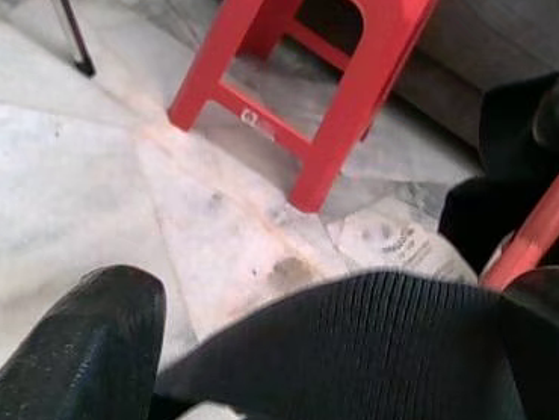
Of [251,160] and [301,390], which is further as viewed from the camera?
[251,160]

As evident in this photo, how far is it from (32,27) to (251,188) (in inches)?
20.13

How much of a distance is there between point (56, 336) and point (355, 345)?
0.051 m

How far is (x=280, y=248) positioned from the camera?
110.8 cm

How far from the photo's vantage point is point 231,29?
42.09 inches

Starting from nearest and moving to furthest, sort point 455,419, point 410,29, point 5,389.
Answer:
point 5,389, point 455,419, point 410,29

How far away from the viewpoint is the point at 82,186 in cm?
101.2

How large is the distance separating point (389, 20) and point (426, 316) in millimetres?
944

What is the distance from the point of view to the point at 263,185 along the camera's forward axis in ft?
3.901

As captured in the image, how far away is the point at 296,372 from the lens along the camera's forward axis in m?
0.106

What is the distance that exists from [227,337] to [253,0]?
98.8cm

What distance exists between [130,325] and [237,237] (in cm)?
100.4

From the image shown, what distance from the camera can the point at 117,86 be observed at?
46.64 inches

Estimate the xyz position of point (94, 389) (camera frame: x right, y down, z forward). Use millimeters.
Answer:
(-20, 20, 66)

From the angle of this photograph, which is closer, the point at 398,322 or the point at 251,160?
the point at 398,322

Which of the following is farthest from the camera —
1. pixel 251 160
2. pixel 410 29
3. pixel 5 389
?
pixel 251 160

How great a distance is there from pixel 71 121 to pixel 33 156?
108 mm

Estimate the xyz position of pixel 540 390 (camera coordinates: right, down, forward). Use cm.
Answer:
(3.6, 2.5, 8.3)

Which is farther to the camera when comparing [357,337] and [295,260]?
[295,260]

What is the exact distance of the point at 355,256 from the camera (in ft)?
3.860

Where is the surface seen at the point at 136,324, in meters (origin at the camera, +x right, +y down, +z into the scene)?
(-0.020, 0.016, 0.084)

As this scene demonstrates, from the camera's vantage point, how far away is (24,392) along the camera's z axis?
6.2 cm

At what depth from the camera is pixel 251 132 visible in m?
1.263
